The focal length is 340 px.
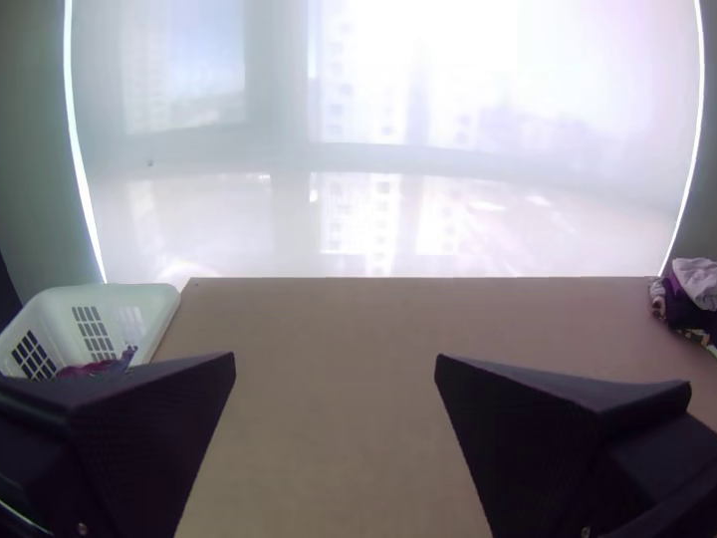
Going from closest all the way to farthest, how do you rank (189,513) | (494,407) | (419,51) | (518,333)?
(494,407) → (189,513) → (518,333) → (419,51)

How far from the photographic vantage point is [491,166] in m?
0.735

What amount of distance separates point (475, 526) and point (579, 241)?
33.95 inches

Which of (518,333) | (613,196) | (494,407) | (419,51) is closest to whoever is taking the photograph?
(494,407)

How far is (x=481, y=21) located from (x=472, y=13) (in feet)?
0.086

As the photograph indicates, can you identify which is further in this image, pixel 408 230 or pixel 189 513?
pixel 408 230

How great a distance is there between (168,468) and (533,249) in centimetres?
94.8

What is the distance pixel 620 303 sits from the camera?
575 millimetres

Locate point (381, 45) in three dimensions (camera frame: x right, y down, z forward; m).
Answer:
(0.056, -0.458, 0.596)

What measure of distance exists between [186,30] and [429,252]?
30.33 inches

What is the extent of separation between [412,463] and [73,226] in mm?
1004

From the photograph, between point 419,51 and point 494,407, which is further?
point 419,51

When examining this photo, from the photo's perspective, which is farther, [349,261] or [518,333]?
[349,261]

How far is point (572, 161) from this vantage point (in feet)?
2.403

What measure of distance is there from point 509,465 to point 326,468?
290 mm

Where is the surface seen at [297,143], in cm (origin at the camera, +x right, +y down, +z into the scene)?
(-12.6, -26.5, 68.5)

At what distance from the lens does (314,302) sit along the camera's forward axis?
546 millimetres

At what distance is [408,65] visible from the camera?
0.619m

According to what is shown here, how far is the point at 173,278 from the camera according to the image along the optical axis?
0.818 m

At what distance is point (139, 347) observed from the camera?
0.403 m

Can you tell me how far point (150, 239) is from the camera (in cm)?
75.9

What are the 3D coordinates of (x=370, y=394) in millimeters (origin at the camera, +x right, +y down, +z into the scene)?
(16, 148, 390)

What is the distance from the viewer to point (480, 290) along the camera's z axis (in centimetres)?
60.0
